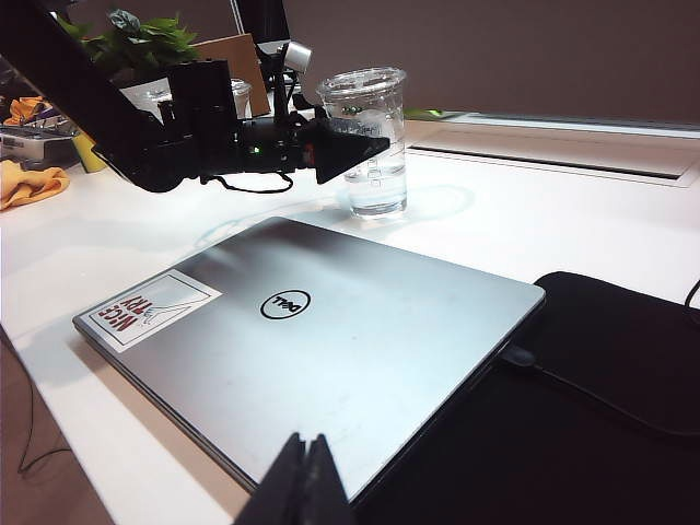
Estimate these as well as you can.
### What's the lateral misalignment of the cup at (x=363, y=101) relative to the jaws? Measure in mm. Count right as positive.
7

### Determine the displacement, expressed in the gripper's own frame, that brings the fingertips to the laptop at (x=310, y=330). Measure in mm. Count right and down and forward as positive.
-29, 147, 215

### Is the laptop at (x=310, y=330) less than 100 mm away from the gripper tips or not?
No.

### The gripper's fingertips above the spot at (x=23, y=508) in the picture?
Yes.

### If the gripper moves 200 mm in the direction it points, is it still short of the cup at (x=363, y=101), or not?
Yes.

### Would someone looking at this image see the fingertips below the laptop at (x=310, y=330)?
Yes.

